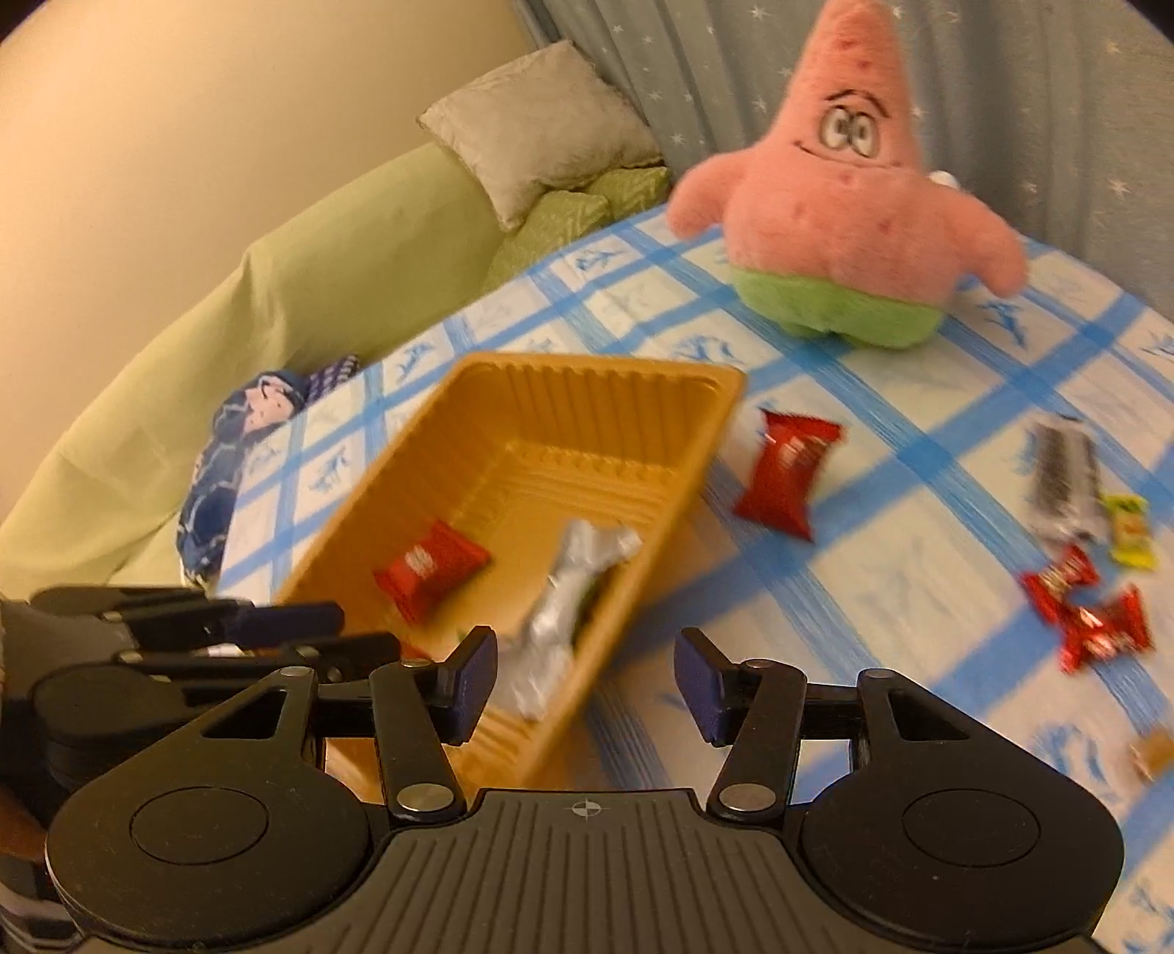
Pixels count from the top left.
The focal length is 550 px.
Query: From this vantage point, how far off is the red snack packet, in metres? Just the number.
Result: 0.319
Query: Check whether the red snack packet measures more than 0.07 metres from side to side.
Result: no
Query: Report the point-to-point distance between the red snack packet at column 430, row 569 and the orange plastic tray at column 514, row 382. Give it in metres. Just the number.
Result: 0.139
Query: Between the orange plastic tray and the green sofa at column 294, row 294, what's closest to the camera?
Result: orange plastic tray
